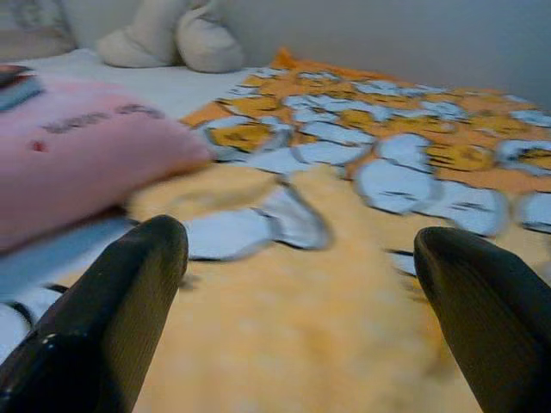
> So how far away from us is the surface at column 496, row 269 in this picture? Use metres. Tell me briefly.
The camera is 0.071 m from the surface at column 496, row 269.
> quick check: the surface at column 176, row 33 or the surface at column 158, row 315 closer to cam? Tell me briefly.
Looks like the surface at column 158, row 315.
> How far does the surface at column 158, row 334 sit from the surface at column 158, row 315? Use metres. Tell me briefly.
approx 0.005 m
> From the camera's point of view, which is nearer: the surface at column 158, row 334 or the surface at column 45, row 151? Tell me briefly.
the surface at column 158, row 334
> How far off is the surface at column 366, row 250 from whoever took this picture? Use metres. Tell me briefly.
0.273 m from the camera.
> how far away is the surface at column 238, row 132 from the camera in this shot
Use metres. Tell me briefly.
0.600 m, roughly.
